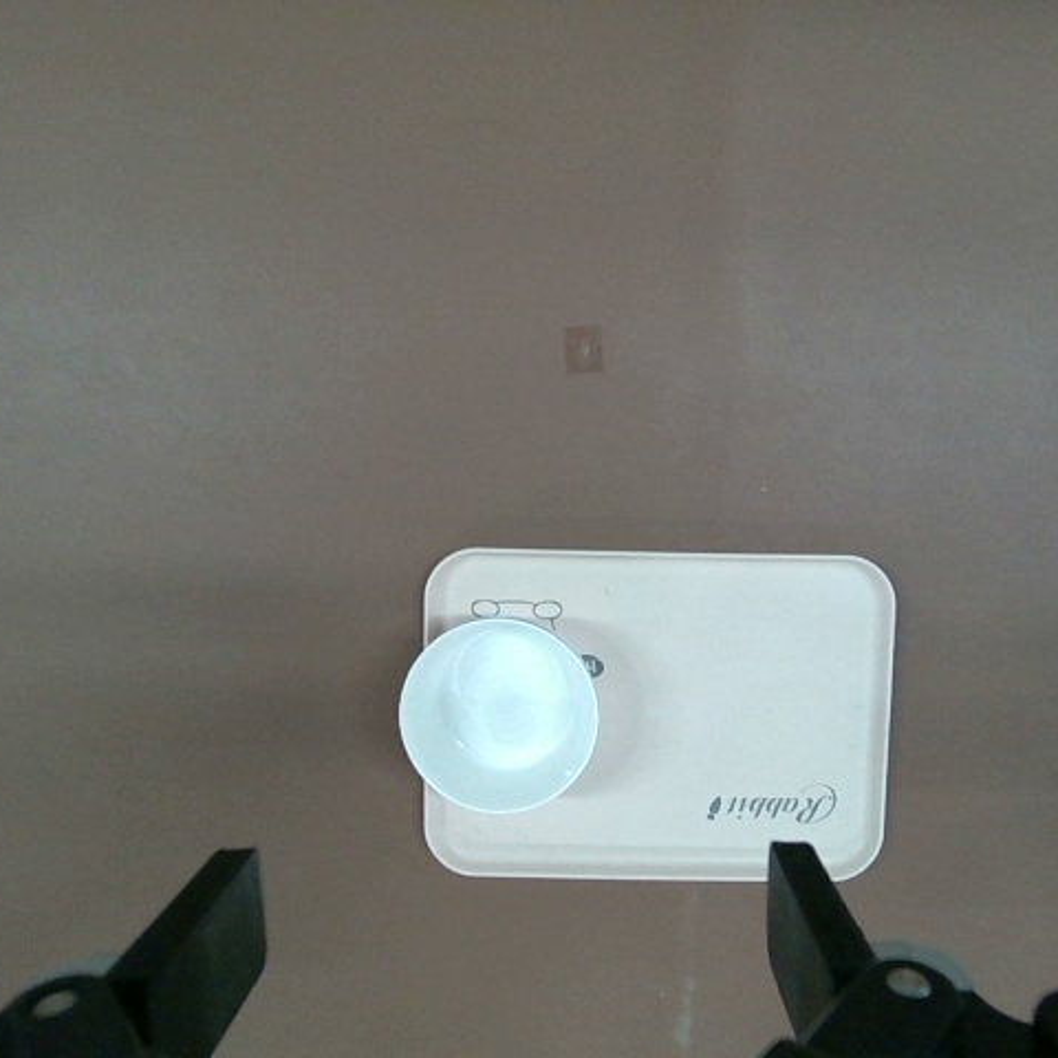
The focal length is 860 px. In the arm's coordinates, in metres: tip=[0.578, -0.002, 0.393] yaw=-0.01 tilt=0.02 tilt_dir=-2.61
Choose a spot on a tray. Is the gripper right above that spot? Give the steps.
Tray: pixel (765, 660)
Going straight down, the gripper lands at: (568, 574)
Gap right in the image ≈ 0.129 m
Gap up in the image ≈ -0.060 m
Image right, in the arm's axes = (cos(yaw), sin(yaw)) = (cos(-0.01), sin(-0.01)) = (1.000, -0.010)
Image up, in the arm's axes = (-sin(yaw), cos(yaw)) = (0.010, 1.000)
Move = gap right · image right + gap up · image up = 0.129 · (1.000, -0.010) + (-0.060) · (0.010, 1.000) = (0.128, -0.061) m
New position = tip + move = (0.578, -0.002) + (0.128, -0.061) = (0.706, -0.063) m
Distance to move = √(0.128² + (-0.061)²) = 0.142 m
Lined up (within 0.02 m)? 0.142 ≥ 0.02, so no
